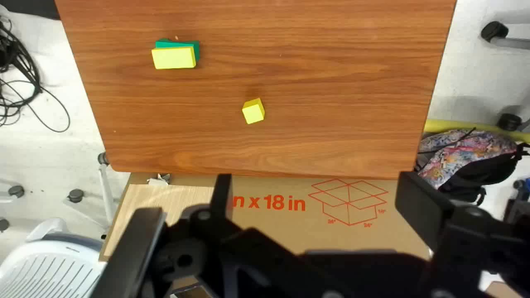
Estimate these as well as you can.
Q: Report the depth value at the yellow block @ [173, 58]. Tell me briefly.
A: Roughly 451 millimetres from the viewpoint.
Q: Sanity check: how long is the yellow block @ [173, 58] really? Tell me briefly.
A: About 63 millimetres.
